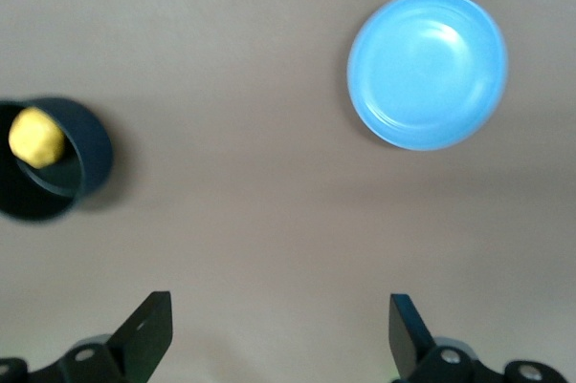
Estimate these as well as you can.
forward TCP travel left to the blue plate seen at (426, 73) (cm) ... 35
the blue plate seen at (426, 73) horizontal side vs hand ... right
